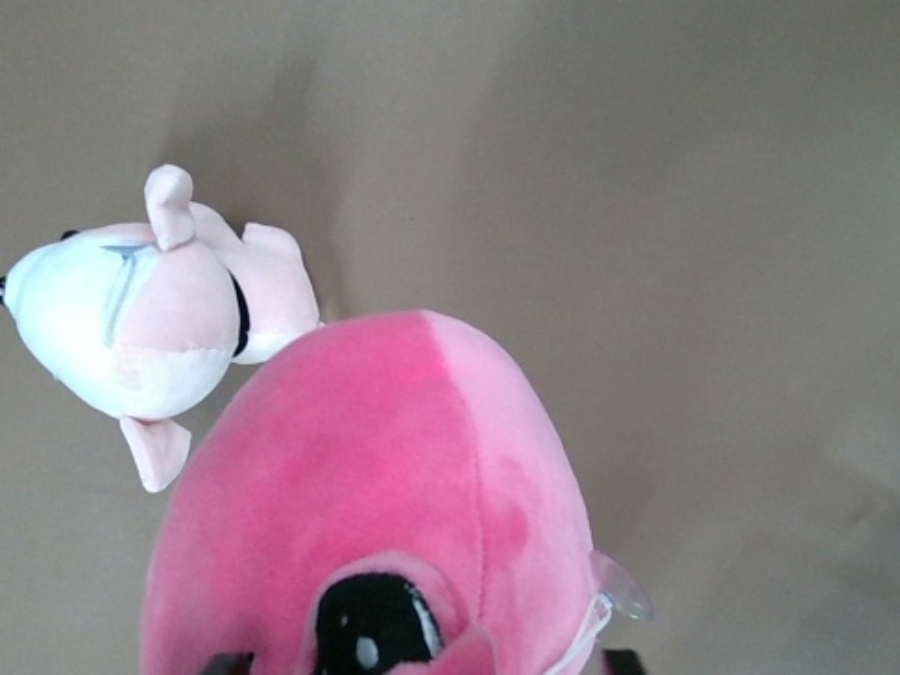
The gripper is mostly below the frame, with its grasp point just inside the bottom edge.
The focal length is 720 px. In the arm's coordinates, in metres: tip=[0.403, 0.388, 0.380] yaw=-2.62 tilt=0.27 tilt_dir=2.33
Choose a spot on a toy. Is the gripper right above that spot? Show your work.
Toy: pixel (137, 315)
Where the gripper would land: (424, 672)
Error right in the picture ≈ -0.136 m
Error up in the picture ≈ 0.033 m
Picture right, in the arm's axes = (cos(yaw), sin(yaw)) = (cos(-2.62), sin(-2.62)) = (-0.867, -0.498)
Picture up, in the arm's axes = (-sin(yaw), cos(yaw)) = (0.498, -0.867)
Move = error right * picture right + error up * picture up = -0.136 * (-0.867, -0.498) + 0.033 * (0.498, -0.867) = (0.134, 0.039) m
Target = tip + move = (0.403, 0.388) + (0.134, 0.039) = (0.537, 0.427) m
Length of the move = sqrt(0.134^2 + 0.039^2) = 0.140 m
Lined up (within 0.02 m)? 0.140 >= 0.02, so no
